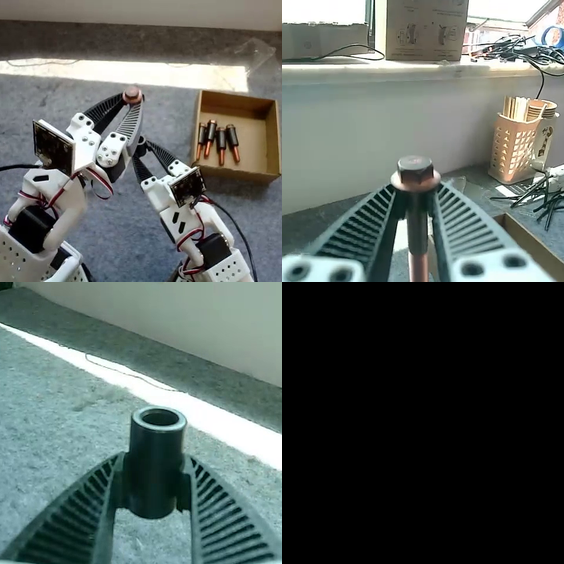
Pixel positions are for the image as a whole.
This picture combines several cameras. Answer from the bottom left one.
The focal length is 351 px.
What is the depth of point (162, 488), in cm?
11.8
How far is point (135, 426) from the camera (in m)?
0.117
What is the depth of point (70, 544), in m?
0.083
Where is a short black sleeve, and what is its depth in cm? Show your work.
Location: (157, 460)
Edge pixels: (148, 519), (161, 407)
Apparent span = √((161 - 148)² + (519 - 407)²) = 113 px
Physical span ≈ 3.9 cm
Depth = focal length · physical span / apparent span = 351 · 3.9 / 113 = 12.1 cm
